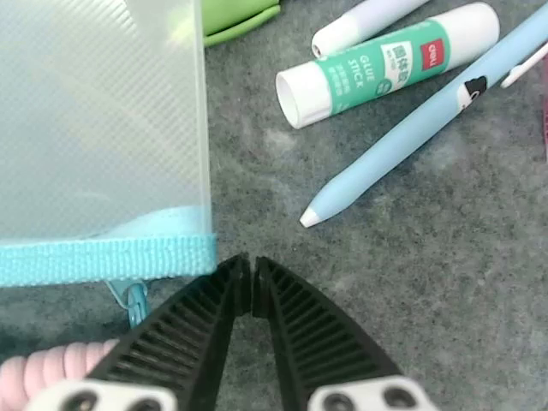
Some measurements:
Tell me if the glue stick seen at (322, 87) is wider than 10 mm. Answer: yes
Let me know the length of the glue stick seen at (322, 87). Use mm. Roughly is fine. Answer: 94 mm
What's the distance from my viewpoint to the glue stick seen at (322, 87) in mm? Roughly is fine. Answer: 139 mm
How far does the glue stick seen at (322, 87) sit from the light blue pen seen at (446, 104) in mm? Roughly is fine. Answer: 50 mm
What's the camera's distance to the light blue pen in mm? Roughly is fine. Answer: 149 mm
